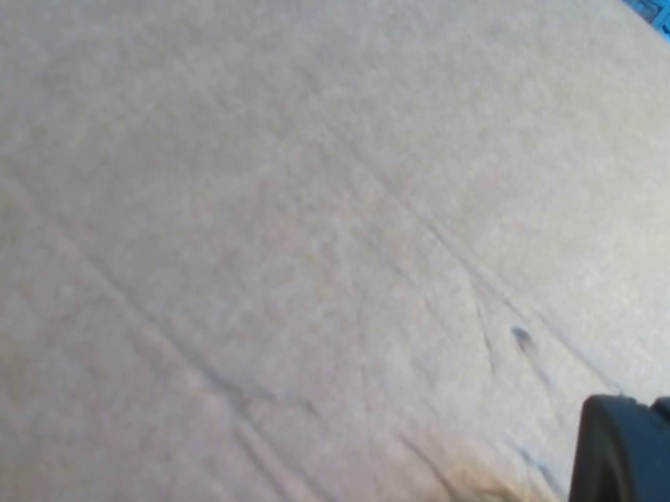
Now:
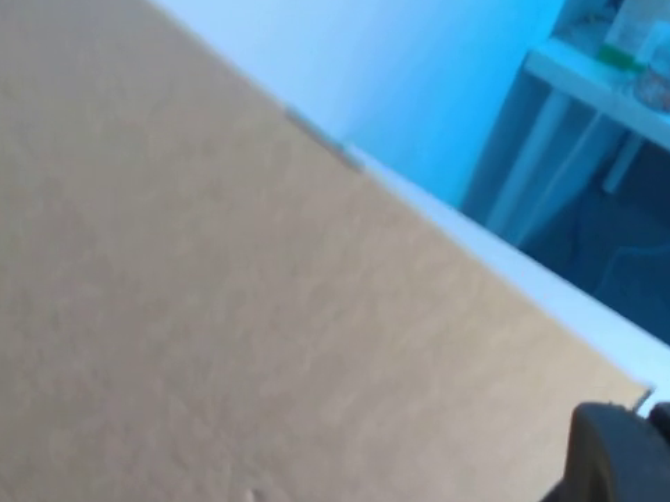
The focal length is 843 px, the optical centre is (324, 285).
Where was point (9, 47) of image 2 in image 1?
out of view
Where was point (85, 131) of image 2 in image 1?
out of view
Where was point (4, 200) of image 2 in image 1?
out of view
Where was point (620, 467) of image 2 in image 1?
on the gripper
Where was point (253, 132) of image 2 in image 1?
out of view
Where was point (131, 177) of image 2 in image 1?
out of view
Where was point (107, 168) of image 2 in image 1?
out of view
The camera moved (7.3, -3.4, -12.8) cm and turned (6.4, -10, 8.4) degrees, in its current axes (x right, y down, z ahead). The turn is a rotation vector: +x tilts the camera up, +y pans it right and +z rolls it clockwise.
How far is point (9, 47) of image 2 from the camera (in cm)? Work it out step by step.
Same point in image 1: out of view, so can't triangulate
Depth ≈ 43.9 cm
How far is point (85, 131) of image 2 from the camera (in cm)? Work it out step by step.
Same point in image 1: out of view, so can't triangulate
Depth ≈ 39.6 cm
